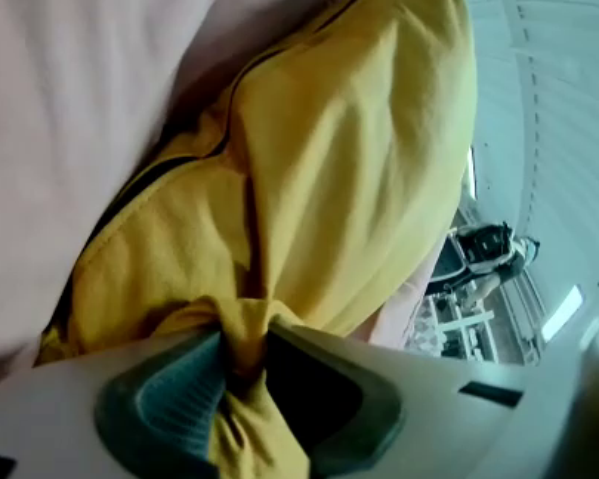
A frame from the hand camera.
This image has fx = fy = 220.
### Order the yellow cushion located at (348, 158) and the surface at (179, 256) by distance to the camera: which is closest?
the surface at (179, 256)

### The surface at (352, 275) vs the surface at (148, 293), which is nearer the lens?
the surface at (148, 293)

### What's the range from the camera to the surface at (323, 203), in inches?
about 5 in

### Give me the depth of the surface at (391, 89). I need it in inches.
about 5 in

### Compute the depth of the surface at (95, 305) in camera coordinates. I need it in inches.
about 3 in

### does the camera sit more than 6.4 in from the surface at (175, 206)
no

### How far are the yellow cushion located at (348, 158) and the surface at (95, 305) from each other, in inches?
about 6 in

### Tell me the distance between the surface at (323, 203) and the surface at (175, 206). I need it in inches.
about 3 in

